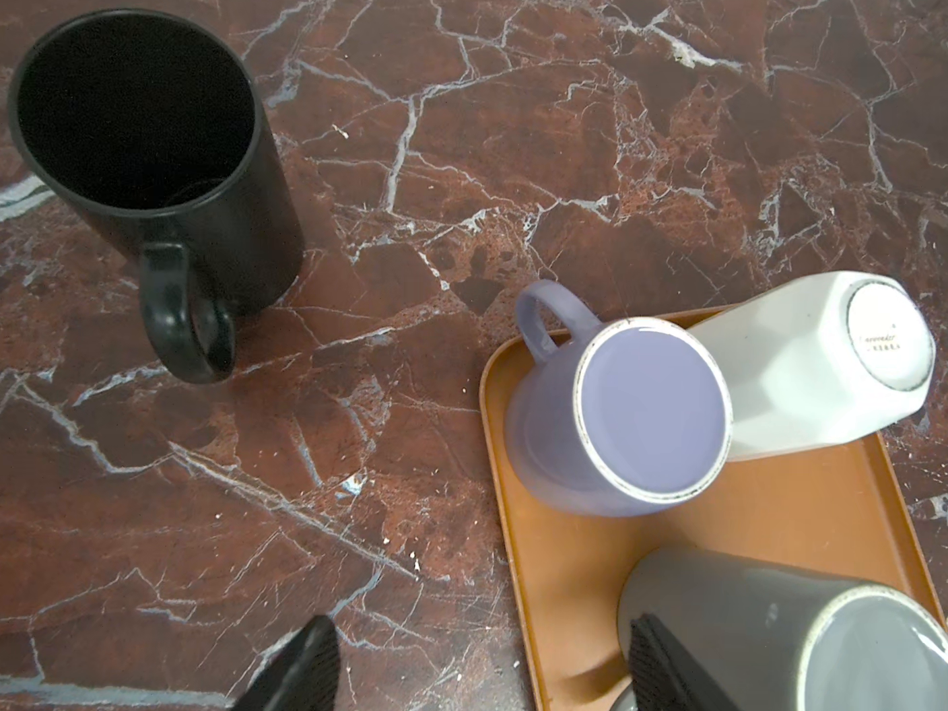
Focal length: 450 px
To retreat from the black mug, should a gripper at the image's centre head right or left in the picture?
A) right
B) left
A) right
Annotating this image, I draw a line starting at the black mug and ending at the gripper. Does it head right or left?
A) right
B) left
A) right
